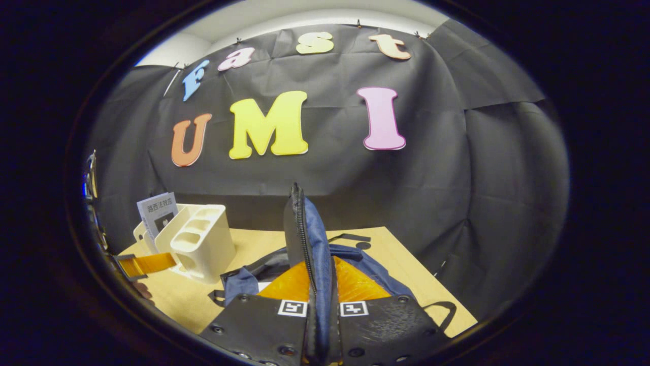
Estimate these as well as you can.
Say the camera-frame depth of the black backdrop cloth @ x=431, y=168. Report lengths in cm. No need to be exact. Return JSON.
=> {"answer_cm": 54}
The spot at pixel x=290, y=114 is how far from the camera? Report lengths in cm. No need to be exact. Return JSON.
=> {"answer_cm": 57}
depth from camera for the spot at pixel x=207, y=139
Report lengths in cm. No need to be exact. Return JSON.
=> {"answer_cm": 61}
